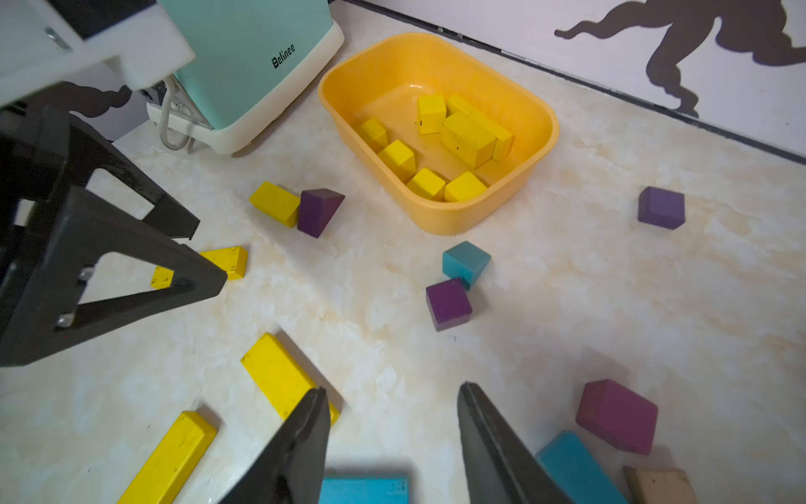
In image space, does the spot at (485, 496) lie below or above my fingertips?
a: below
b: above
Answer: a
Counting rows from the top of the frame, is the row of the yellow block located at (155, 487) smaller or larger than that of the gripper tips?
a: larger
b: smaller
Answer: a
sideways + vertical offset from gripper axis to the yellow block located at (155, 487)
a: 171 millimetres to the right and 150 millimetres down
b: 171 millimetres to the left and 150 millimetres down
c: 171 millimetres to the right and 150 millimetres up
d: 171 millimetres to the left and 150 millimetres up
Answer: b
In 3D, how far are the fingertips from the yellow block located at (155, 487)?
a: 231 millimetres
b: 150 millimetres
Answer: a
